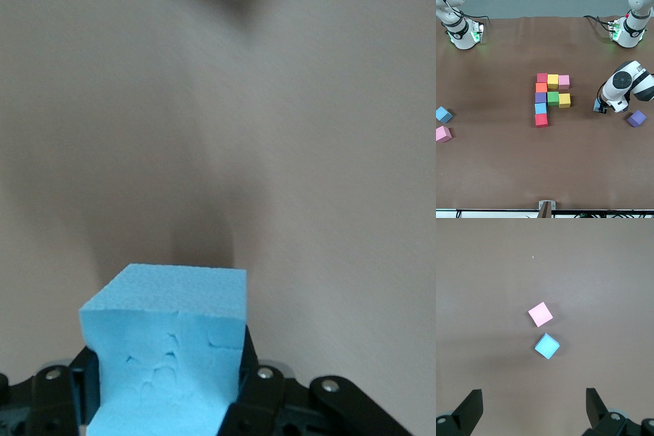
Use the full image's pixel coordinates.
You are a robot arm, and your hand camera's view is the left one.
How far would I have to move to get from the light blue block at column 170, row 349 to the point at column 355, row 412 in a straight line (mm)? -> It comes to 61mm.
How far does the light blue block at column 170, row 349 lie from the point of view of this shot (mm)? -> Estimated at 125mm.
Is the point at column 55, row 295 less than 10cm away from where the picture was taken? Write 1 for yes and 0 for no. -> 0
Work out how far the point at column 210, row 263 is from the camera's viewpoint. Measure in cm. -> Maybe 19.4cm.
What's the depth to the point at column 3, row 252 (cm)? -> Estimated at 19.9cm.
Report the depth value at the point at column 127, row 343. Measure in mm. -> 126mm, roughly.
